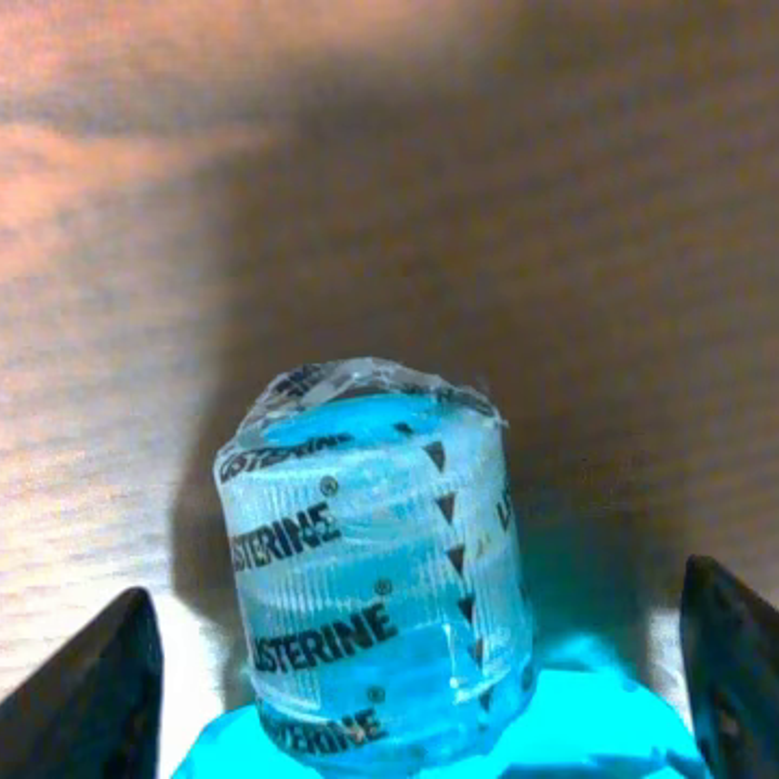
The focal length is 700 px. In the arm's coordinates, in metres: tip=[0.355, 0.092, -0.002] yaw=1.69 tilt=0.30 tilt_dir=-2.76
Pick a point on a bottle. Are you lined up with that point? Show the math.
Bottle: at (418, 693)
Going straight down, the gripper lands at: (399, 644)
Error right in the picture ≈ 0.004 m
Error up in the picture ≈ 0.006 m (as if seen from straight overhead; perspective puts the point's pixel below the landing spot)
Picture right, in the arm's axes = (cos(yaw), sin(yaw)) = (cos(1.69), sin(1.69)) = (-0.119, 0.993)
Picture up, in the arm's axes = (-sin(yaw), cos(yaw)) = (-0.993, -0.119)
Move = error right × picture right + error up × picture up = 0.004 × (-0.119, 0.993) + 0.006 × (-0.993, -0.119) = (-0.006, 0.003) m
New position = tip + move = (0.355, 0.092) + (-0.006, 0.003) = (0.349, 0.095) m
Distance to move = √((-0.006)² + 0.003²) = 0.007 m
Lined up (within 0.02 m)? 0.007 < 0.02, so yes
